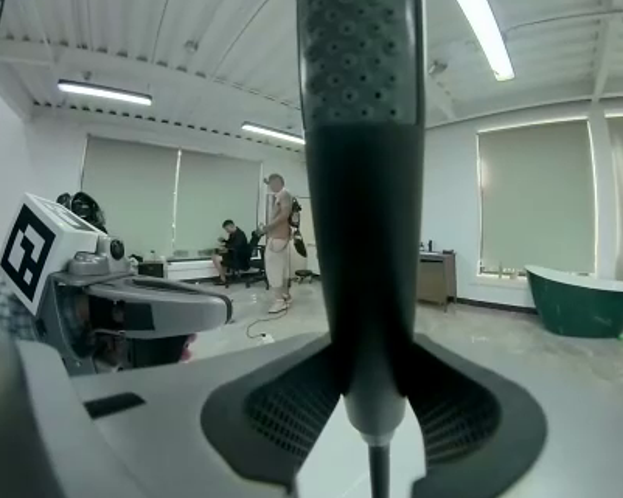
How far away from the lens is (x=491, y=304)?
258.9 centimetres

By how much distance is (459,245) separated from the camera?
2934 mm

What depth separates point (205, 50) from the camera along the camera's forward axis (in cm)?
189.2

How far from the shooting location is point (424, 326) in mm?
2419

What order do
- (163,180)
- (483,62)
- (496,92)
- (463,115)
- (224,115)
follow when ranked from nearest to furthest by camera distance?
1. (483,62)
2. (496,92)
3. (463,115)
4. (224,115)
5. (163,180)

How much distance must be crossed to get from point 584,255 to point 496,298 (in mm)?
1306

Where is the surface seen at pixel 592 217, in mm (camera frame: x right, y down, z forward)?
(3242, -242, 1495)

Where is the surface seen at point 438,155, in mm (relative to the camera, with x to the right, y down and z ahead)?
(1928, -1435, 3056)

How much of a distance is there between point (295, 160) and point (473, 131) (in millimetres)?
3969

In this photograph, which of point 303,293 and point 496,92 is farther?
point 303,293

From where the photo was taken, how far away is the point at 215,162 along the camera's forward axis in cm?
464.2

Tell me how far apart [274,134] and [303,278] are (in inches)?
110.36

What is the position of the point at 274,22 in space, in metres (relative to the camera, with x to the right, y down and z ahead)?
(-0.453, -1.919, 1.532)

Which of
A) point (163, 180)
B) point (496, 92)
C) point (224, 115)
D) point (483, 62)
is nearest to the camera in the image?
point (483, 62)

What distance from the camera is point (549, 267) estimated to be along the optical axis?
200.4 centimetres

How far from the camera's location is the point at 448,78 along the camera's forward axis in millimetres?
1951

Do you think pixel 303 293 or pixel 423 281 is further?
pixel 303 293

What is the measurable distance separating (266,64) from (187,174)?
297.5 cm

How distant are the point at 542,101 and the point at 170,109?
5.295m

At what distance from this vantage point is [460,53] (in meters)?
1.504

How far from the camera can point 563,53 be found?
921 millimetres

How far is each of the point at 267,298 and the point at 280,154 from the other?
3.266 meters
